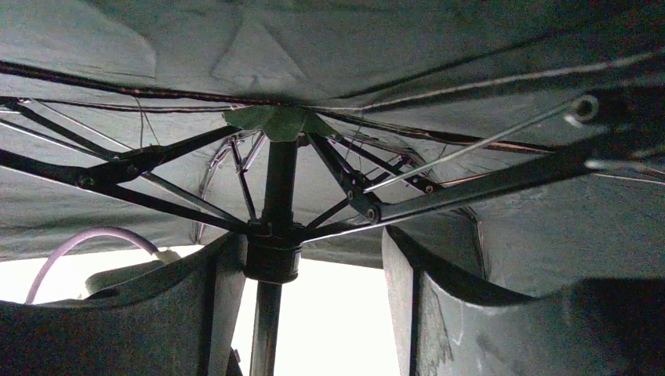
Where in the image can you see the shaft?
[280,173]

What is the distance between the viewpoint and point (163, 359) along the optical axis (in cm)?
7.2

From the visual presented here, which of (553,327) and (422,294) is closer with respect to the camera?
(553,327)

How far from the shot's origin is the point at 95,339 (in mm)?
51

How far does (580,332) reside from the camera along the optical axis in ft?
0.124

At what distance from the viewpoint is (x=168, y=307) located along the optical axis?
74 millimetres

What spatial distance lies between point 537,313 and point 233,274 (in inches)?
4.01

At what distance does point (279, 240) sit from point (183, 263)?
52 mm

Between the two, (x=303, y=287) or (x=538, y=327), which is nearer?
(x=538, y=327)

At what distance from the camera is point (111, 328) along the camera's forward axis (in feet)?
0.179

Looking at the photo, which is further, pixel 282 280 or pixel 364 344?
pixel 364 344

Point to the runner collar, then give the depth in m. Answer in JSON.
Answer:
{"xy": [272, 254], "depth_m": 0.145}

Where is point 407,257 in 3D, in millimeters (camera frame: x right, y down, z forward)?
(23, 20, 103)

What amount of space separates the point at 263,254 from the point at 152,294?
73mm

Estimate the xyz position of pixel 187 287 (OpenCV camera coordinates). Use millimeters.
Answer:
(-36, 24, 84)

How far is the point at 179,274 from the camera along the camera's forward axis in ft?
0.290

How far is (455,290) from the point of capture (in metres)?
0.074

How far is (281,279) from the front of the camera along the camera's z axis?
143 millimetres

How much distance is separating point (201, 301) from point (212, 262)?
1.2cm
